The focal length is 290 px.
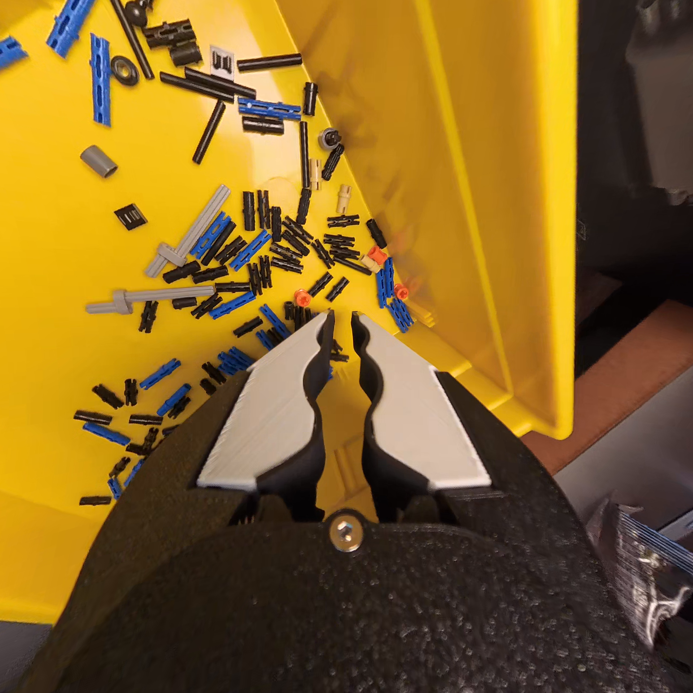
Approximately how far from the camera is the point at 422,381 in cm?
9.3

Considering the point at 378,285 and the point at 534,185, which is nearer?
the point at 534,185

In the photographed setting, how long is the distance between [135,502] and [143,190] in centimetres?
11.6

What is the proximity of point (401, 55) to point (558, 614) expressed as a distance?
0.372 ft

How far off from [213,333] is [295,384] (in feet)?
0.28

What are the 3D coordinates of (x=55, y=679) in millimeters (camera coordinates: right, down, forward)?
(-39, 45, 40)

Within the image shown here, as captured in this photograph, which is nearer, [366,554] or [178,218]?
[366,554]

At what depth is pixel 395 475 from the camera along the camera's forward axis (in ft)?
0.22

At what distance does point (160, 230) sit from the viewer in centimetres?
12.4

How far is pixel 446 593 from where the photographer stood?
0.04 m

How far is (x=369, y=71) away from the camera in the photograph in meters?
0.08

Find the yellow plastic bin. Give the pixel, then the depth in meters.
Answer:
[487,187], 0.072 meters

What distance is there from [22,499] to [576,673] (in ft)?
0.87

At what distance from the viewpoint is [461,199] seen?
0.273 ft

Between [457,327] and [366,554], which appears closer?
[366,554]

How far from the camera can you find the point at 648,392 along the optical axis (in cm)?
15.5

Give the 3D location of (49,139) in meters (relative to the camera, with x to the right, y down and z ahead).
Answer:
(-0.104, -0.072, 0.102)

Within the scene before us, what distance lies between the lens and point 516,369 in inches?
4.68
